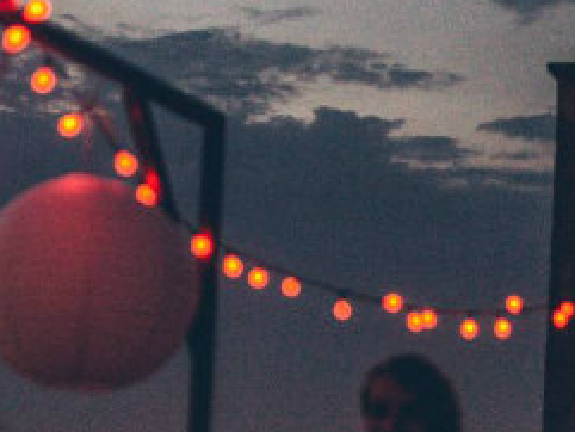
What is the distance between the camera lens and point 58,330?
313cm

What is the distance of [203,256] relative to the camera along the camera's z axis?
3908 millimetres

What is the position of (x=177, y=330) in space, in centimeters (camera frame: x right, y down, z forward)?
(-25, 26, 341)

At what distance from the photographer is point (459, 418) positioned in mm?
3452

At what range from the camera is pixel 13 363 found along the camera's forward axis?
3.21 m

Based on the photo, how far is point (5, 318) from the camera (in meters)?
3.16

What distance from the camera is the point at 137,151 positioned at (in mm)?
3674

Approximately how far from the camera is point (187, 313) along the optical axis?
3453mm

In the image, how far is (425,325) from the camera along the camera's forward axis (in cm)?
474

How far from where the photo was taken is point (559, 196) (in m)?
7.93
